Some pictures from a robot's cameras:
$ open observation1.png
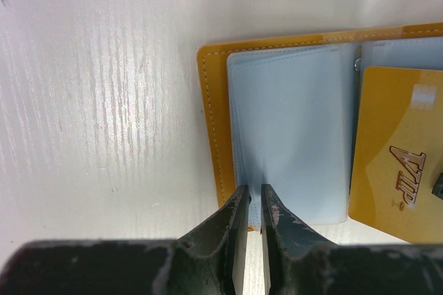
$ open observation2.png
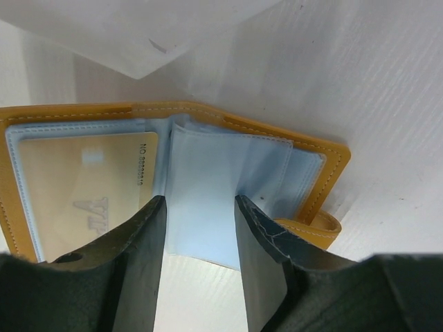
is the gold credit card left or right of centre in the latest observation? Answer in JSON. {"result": "left"}
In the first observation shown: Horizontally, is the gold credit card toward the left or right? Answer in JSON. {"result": "right"}
